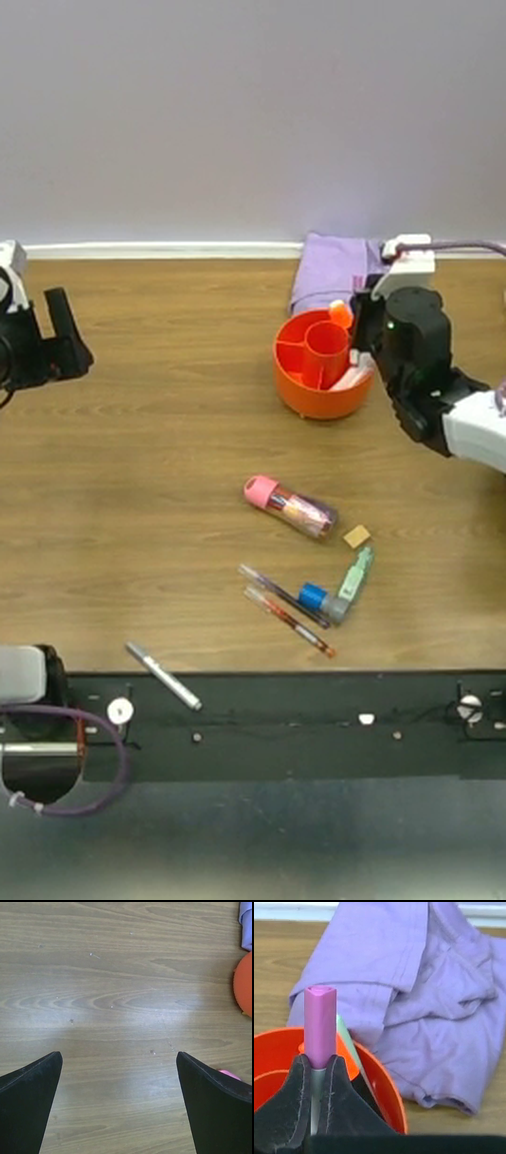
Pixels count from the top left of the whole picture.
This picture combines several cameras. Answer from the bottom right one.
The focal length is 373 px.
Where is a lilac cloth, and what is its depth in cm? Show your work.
Pixel: (434, 991)
Edges: (322, 936), (504, 1036)
Size in the image = √((504 - 322)² + (1036 - 936)²) = 208 px
Actual size ≈ 21.1 cm
Depth = focal length · actual size / size in the image = 373 · 21.1 / 208 = 37.8 cm
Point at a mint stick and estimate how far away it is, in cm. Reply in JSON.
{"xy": [349, 1047], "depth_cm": 22.8}
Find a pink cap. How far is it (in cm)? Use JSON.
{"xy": [320, 1015], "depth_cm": 14.0}
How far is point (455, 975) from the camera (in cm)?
35.9
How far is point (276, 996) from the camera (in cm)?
40.1
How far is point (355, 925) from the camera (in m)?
0.407
